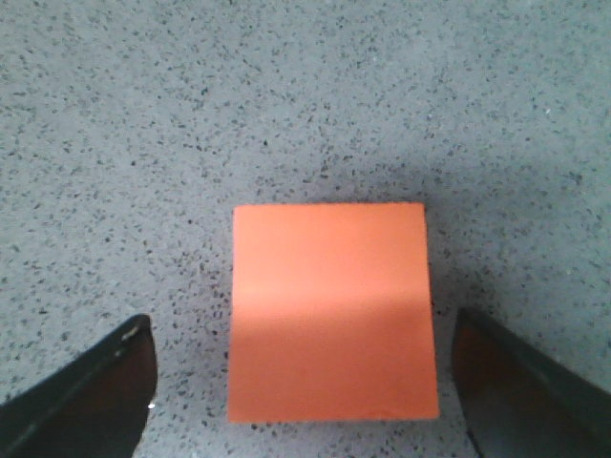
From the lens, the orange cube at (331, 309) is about 138 mm away.
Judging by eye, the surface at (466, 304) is 201 mm from the camera.
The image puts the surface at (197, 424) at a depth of 185 mm.
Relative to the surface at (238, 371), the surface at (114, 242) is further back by 72 mm.
